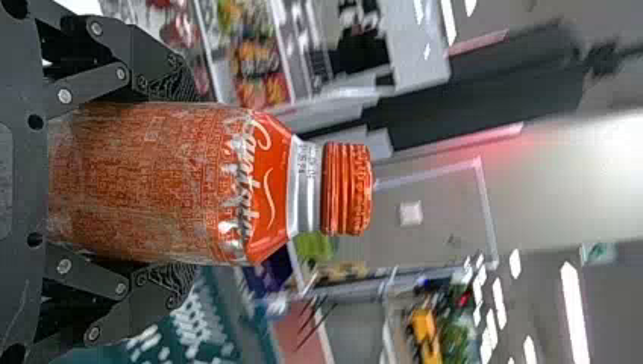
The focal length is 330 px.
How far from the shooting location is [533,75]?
1118mm

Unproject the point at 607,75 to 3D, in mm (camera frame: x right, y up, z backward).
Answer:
(953, 353, -1085)

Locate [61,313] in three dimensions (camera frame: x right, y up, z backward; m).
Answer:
(-0.094, -0.048, -0.117)

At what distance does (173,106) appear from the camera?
13.8cm

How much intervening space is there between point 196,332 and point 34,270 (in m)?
0.386

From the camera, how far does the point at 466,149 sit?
76.59 inches

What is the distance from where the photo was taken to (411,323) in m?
3.895

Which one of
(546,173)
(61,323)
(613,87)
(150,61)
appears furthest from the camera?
(613,87)

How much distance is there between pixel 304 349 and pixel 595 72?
294.5 centimetres

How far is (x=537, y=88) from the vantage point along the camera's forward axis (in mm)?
1169

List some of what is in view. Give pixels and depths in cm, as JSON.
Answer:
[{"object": "orange bottle", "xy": [152, 182], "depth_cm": 12.3}]

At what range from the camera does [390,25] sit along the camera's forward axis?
1.247 metres

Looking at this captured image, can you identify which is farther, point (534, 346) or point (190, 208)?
point (534, 346)

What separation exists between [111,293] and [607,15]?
3.170 m

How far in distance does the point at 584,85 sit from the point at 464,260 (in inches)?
47.26

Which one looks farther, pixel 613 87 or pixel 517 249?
pixel 613 87

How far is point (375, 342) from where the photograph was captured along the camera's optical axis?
3.365 metres

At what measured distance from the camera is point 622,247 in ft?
8.406
